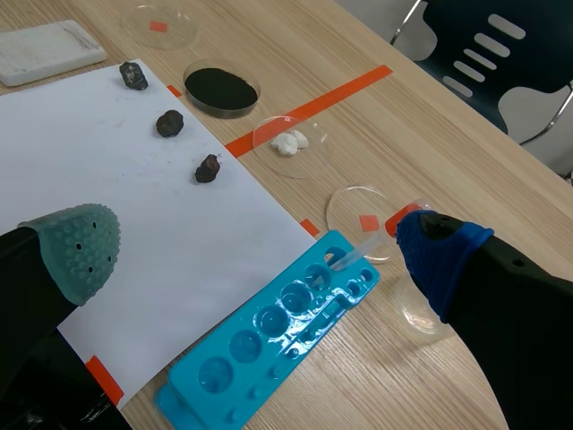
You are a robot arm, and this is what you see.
Prompt: how far between the spot at pixel column 336, row 118 and the spot at pixel column 246, row 72
Use inches. A rough figure will do. Leave out the unit.
Response: 5

Prompt: Depth estimate for the spot at pixel column 246, row 72, please. Use inches. A rough figure will do. Leave out the unit.
Response: 18

Prompt: How far apart, point to point, are the spot at pixel column 22, row 201 and the spot at pixel column 168, row 315 (inches)? A rough figure will do. Leave out the unit.
Response: 6

Prompt: Depth to the spot at pixel column 218, row 386, please. Use inches. A rough figure will do. Leave out the unit.
Response: 8

